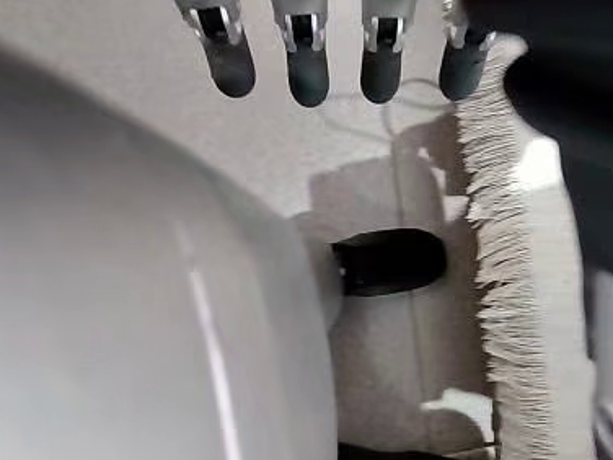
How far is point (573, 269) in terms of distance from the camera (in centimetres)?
32.8

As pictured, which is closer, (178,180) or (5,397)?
(5,397)

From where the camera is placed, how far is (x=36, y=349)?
0.078 metres

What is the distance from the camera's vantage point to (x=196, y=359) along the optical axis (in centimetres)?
10.9

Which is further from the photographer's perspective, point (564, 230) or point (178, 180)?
point (564, 230)

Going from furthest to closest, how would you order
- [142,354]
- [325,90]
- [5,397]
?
1. [325,90]
2. [142,354]
3. [5,397]

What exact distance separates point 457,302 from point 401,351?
8.3 cm

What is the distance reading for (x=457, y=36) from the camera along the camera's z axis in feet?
0.471

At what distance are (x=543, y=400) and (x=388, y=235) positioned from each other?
0.254 m

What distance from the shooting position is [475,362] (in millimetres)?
565

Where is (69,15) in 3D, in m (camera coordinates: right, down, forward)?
(-0.302, -0.274, 0.651)

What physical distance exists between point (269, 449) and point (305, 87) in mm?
118

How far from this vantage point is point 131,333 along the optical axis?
0.094m

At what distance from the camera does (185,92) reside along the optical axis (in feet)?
2.037

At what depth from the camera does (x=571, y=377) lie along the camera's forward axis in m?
0.326

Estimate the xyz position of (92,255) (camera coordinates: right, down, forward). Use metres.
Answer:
(-0.038, 0.004, 0.091)

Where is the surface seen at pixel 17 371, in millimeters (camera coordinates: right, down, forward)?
(-42, 20, 74)

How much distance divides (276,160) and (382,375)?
277mm

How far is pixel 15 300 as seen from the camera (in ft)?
0.253

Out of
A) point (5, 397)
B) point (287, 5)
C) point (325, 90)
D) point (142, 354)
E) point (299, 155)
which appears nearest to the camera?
point (5, 397)

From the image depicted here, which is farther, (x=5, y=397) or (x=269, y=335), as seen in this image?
(x=269, y=335)

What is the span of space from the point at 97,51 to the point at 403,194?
1.385 ft

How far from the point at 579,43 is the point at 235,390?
0.314 ft
